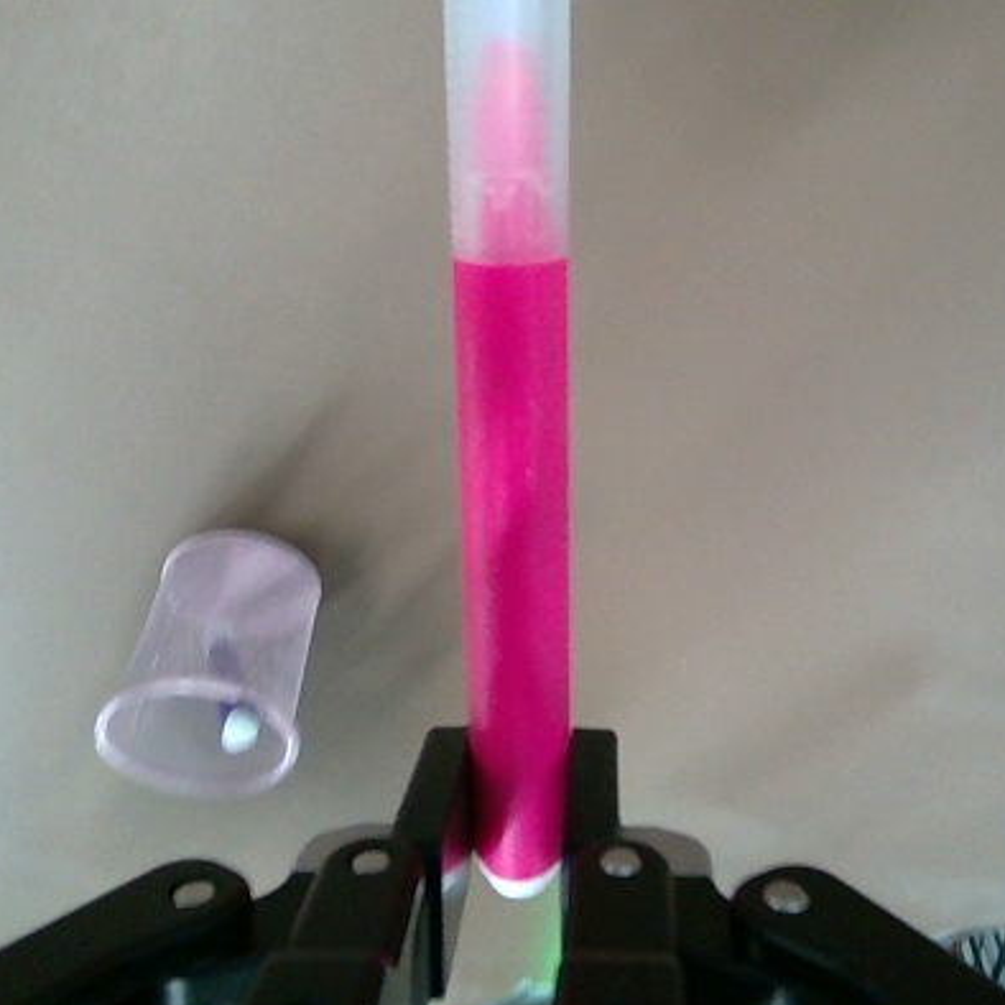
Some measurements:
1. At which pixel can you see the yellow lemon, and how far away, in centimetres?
No yellow lemon in view
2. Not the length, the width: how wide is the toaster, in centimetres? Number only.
Not in this picture
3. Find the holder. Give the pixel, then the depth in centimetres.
[223, 669], 44.3 cm
